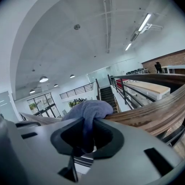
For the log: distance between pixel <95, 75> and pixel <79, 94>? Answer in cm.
357.2 centimeters
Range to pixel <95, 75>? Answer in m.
7.790 meters
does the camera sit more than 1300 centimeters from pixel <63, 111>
No
